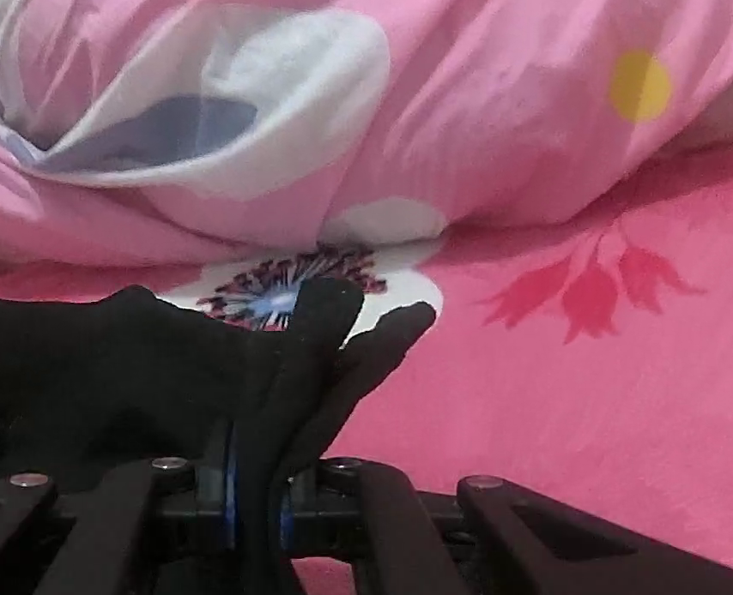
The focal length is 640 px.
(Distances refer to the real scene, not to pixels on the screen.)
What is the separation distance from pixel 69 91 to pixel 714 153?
559 mm

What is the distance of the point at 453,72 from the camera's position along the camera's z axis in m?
0.39

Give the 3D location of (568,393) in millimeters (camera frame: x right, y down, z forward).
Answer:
(105, 49, 317)

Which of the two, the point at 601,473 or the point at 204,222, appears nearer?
the point at 601,473

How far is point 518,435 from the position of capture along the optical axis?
0.30 m

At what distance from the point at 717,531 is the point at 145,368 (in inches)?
8.93

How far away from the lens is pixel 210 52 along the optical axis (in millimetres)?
408

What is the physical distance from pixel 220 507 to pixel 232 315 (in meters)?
0.37

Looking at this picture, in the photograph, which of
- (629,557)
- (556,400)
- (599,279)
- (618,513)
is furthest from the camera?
(599,279)

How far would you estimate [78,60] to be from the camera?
43.7cm

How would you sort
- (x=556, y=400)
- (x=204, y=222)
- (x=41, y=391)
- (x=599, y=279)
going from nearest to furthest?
(x=41, y=391) < (x=556, y=400) < (x=599, y=279) < (x=204, y=222)

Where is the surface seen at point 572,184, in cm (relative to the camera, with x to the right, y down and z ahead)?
(14.9, -7.8, 43.5)

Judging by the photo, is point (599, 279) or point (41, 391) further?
point (599, 279)

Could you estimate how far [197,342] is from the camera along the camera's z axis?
0.17 m

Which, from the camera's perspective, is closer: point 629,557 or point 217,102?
point 629,557

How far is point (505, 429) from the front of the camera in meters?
0.30

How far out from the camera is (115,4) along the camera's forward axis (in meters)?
0.42

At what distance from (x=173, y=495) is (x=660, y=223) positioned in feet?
1.42

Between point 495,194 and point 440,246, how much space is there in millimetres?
62

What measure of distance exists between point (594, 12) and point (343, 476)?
1.320ft

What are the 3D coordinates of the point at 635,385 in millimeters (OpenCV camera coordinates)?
(141, 45, 309)

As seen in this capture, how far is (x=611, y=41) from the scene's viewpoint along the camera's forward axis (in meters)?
0.40

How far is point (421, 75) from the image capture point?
39.8 centimetres
